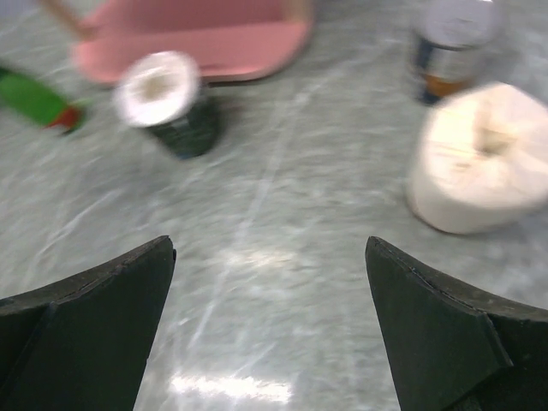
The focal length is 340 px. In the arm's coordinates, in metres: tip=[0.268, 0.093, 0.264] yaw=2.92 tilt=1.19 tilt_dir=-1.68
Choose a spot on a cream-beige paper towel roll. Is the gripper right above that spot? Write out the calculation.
Cream-beige paper towel roll: at (478, 175)
Spot straight below the gripper: (334, 283)
Gap right in the picture ≈ 0.133 m
Gap up in the picture ≈ 0.076 m
Picture right, in the arm's axes = (cos(yaw), sin(yaw)) = (cos(2.92), sin(2.92)) = (-0.976, 0.220)
Picture up, in the arm's axes = (-sin(yaw), cos(yaw)) = (-0.220, -0.976)
Move = gap right × picture right + gap up × picture up = 0.133 × (-0.976, 0.220) + 0.076 × (-0.220, -0.976) = (-0.147, -0.045) m
New position = tip + move = (0.268, 0.093) + (-0.147, -0.045) = (0.121, 0.048) m
Distance to move = √((-0.147)² + (-0.045)²) = 0.154 m
Lined up (within 0.02 m)? 0.154 ≥ 0.02, so no
